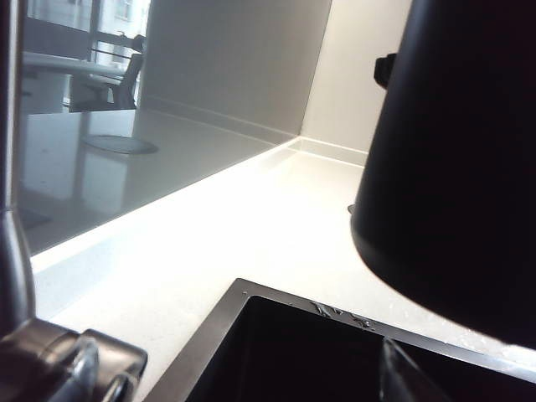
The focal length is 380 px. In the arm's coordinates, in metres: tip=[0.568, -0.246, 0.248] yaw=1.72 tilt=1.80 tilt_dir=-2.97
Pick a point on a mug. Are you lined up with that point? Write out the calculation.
Mug: pixel (452, 167)
Going straight down, the gripper lands: below the picture
Error right in the picture ~ 0.046 m
Error up in the picture ~ 0.009 m
Picture right, in the arm's axes = (cos(yaw), sin(yaw)) = (cos(1.72), sin(1.72)) = (-0.149, 0.989)
Picture up, in the arm's axes = (-sin(yaw), cos(yaw)) = (-0.989, -0.149)
Move = error right * picture right + error up * picture up = 0.046 * (-0.149, 0.989) + 0.009 * (-0.989, -0.149) = (-0.016, 0.044) m
Target = tip + move = (0.568, -0.246) + (-0.016, 0.044) = (0.552, -0.202) m
Distance to move = sqrt((-0.016)**2 + 0.044**2) = 0.047 m
Lined up (within 0.02 m)? 0.047 >= 0.02, so no
